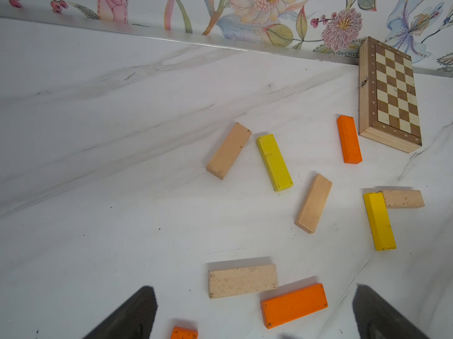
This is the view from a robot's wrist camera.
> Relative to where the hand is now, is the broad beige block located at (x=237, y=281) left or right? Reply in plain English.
Pretty sure it's left.
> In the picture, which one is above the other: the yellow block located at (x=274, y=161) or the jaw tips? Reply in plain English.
In the picture, the yellow block located at (x=274, y=161) is above the jaw tips.
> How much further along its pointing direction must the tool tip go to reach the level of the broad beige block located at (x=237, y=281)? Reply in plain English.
The broad beige block located at (x=237, y=281) is 11.8cm ahead.
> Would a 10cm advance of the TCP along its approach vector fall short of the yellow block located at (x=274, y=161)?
Yes
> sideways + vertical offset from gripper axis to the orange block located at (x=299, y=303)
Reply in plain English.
Aligning the claw with the orange block located at (x=299, y=303) in the gripper frame takes 5.6cm to the right and 16.9cm down.
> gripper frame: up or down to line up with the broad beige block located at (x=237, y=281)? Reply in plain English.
In the end effector's frame, the vertical direction toward the broad beige block located at (x=237, y=281) is down.
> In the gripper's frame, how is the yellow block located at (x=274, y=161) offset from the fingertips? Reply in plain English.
In the gripper's frame, the offset from the fingertips to the yellow block located at (x=274, y=161) is 2.9cm to the right, 3.6cm down and 24.5cm forward.
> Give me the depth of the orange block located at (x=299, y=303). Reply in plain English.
About 27.3cm from the camera.
